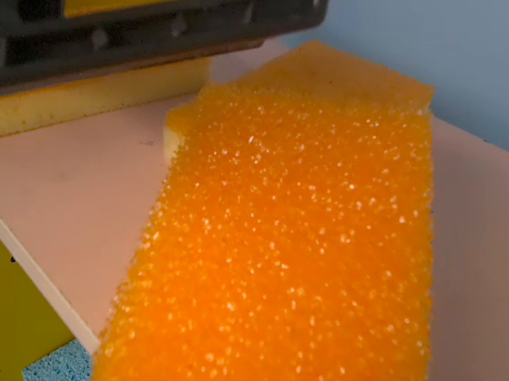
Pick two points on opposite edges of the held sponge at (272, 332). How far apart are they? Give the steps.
True size ≈ 6.7 cm
Endpoints: (103, 331), (430, 333)
Size in pixels = sqrt((430 - 103)^2 + (333 - 331)^2) = 327 px
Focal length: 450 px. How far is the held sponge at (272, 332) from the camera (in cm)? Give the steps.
Distance = focal length * true size / size in pixels = 450 * 6.7 / 327 = 9.2 cm
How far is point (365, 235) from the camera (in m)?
0.106
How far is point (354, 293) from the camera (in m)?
0.097
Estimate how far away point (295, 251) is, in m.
0.103
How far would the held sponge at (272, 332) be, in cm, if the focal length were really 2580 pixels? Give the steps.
Distance = focal length * true size / size in pixels = 2580 * 6.7 / 327 = 52.9 cm
